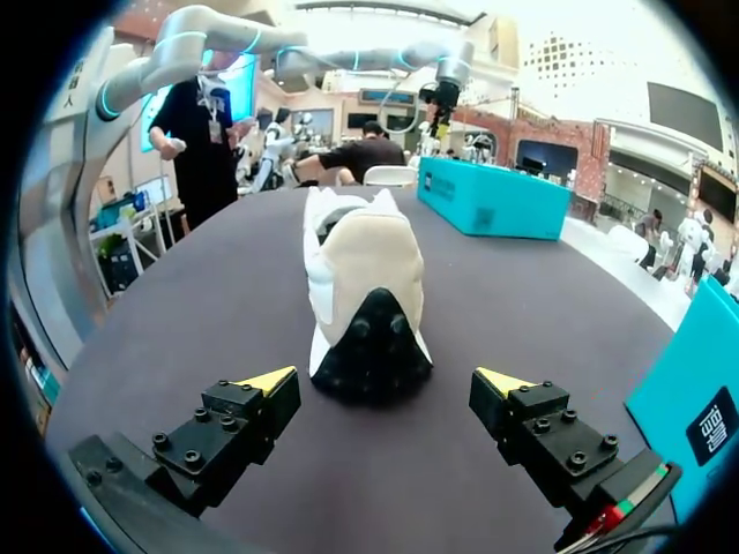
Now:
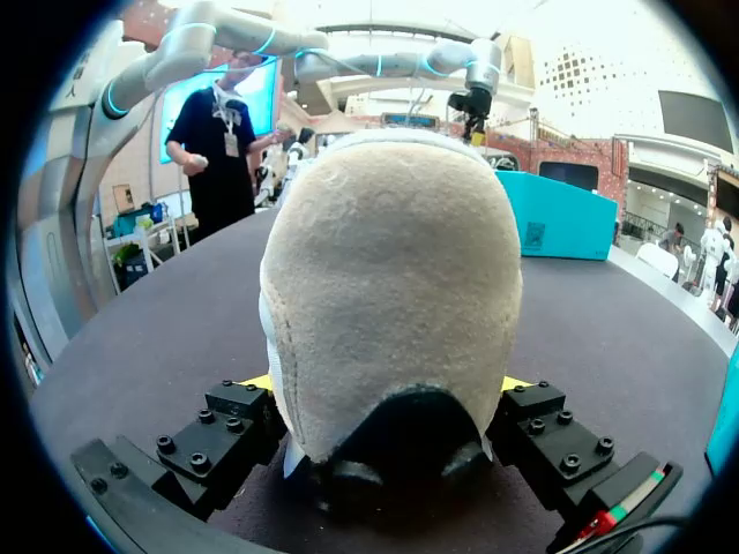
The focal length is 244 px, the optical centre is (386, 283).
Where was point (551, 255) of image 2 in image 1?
[501, 235]
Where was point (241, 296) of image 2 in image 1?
[248, 273]
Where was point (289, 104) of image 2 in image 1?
[266, 82]
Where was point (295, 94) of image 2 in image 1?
[272, 72]
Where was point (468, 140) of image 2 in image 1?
[434, 131]
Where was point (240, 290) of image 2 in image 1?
[246, 269]
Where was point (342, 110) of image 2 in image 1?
[319, 86]
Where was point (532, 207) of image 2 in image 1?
[482, 195]
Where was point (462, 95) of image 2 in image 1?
[431, 89]
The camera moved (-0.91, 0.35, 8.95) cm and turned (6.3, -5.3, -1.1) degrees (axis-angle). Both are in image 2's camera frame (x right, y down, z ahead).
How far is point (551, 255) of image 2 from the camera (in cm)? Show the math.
In image 1: (501, 235)
Lens distortion: too large to triangulate
Depth by eye ≈ 36.9 cm
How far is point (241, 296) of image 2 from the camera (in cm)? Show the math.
In image 1: (248, 273)
Lens distortion: too large to triangulate
Depth by eye ≈ 22.6 cm
